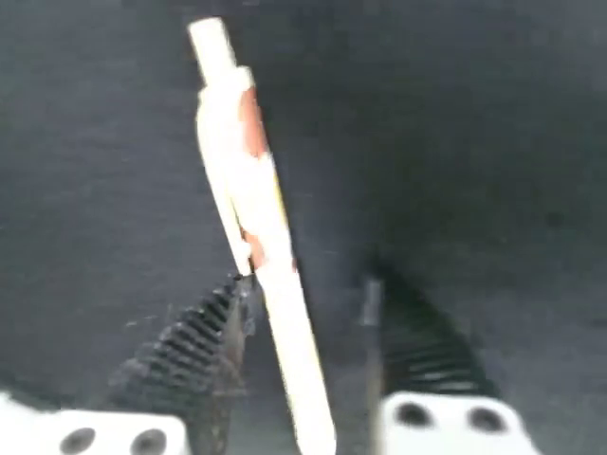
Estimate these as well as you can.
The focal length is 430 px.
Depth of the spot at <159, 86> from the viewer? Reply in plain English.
Its depth is about 91 mm.
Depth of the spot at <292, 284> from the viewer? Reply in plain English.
Its depth is about 110 mm.
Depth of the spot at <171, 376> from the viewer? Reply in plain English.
Its depth is about 97 mm.
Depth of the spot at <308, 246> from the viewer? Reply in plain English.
Its depth is about 107 mm.
